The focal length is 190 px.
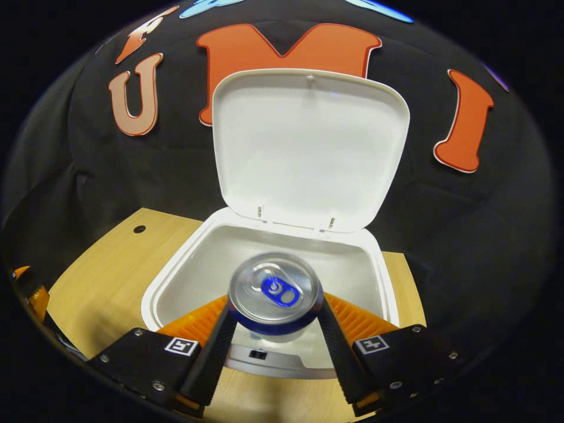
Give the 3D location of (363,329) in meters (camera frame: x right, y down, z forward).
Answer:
(0.048, 0.077, 0.080)

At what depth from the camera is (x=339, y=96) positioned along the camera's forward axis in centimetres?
12.6

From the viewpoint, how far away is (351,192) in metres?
0.187

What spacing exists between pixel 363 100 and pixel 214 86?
0.289 metres

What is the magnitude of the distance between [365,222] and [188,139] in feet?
1.315

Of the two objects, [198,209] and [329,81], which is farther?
[198,209]

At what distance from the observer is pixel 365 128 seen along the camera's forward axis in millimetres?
141

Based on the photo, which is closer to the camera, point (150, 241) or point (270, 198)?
point (270, 198)

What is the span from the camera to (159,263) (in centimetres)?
41.0

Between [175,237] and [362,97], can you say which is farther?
[175,237]

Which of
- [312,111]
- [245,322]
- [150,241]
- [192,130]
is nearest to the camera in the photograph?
[245,322]

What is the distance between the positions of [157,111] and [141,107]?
0.064 meters

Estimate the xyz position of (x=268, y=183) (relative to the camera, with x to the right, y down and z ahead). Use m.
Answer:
(-0.015, -0.034, 0.199)

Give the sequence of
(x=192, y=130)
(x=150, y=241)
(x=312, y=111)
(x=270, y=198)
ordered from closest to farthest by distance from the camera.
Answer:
(x=312, y=111)
(x=270, y=198)
(x=192, y=130)
(x=150, y=241)

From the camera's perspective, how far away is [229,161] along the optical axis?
18.6cm

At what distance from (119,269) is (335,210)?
586 mm

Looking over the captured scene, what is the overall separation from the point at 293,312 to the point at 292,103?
7.15 inches

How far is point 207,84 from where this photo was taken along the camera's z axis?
0.260 m

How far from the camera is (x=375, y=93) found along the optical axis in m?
0.115

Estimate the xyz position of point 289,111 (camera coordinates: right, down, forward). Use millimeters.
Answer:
(7, -101, 144)

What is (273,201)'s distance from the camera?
0.213 metres

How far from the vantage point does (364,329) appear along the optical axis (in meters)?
0.081

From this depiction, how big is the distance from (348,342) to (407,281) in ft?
1.721
